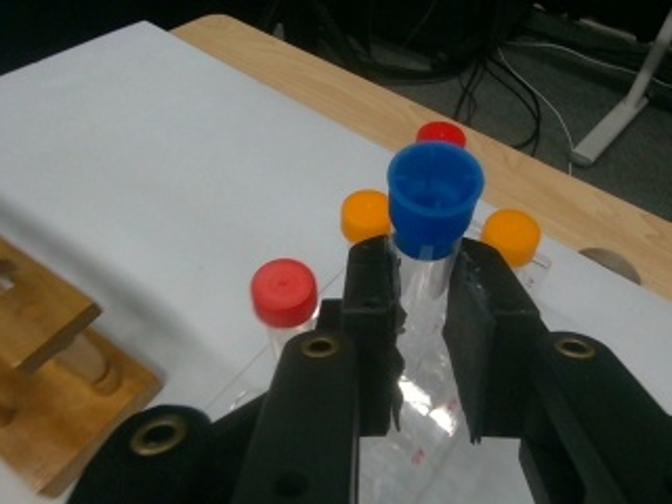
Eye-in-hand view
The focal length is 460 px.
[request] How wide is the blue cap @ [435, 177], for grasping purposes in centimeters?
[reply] Just about 1.3 cm.
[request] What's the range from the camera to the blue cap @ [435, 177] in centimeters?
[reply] 7.1 cm, roughly.
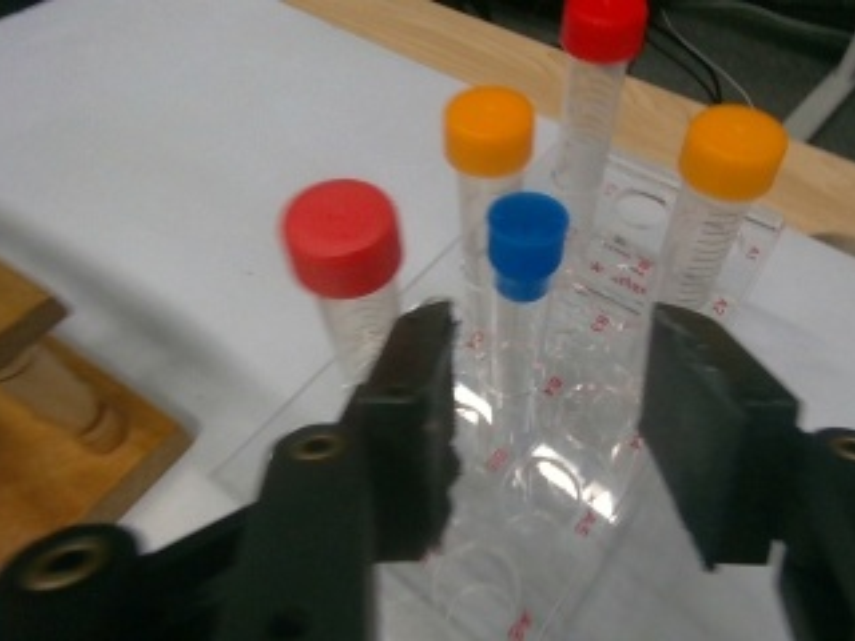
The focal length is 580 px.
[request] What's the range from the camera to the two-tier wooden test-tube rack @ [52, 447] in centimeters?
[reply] 19.6 cm, roughly.
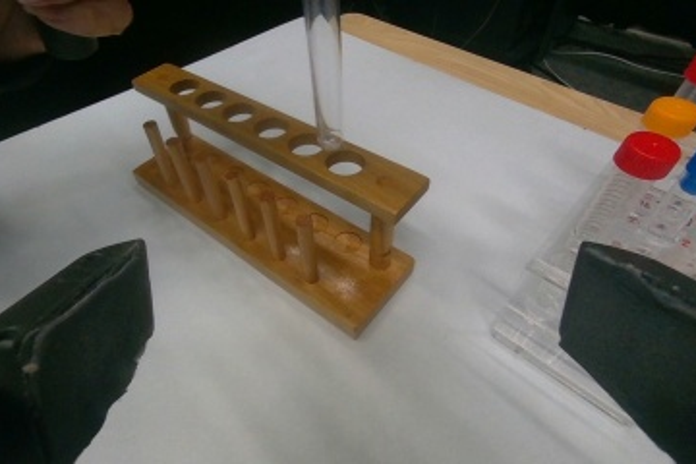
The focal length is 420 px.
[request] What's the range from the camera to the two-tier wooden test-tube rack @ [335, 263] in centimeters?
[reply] 28.2 cm, roughly.
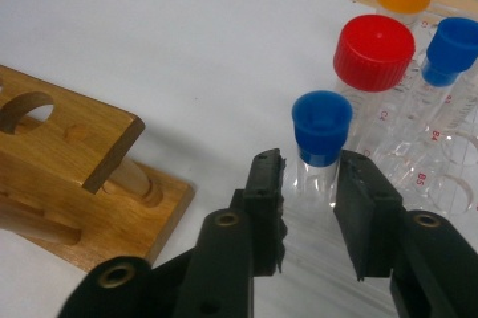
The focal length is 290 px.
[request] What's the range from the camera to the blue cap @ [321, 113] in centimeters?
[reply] 6.9 cm, roughly.
